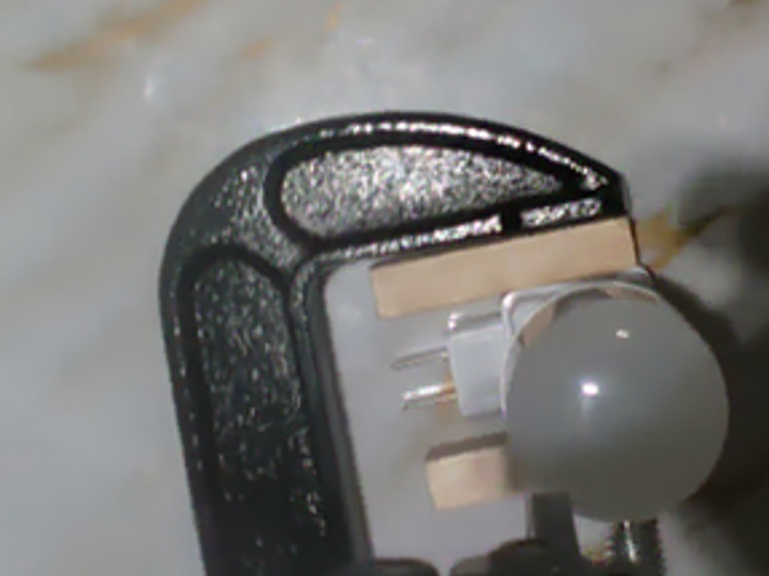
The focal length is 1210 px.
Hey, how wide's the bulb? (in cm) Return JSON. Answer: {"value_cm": 4.6}
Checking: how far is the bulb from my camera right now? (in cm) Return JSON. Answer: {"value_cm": 25.5}
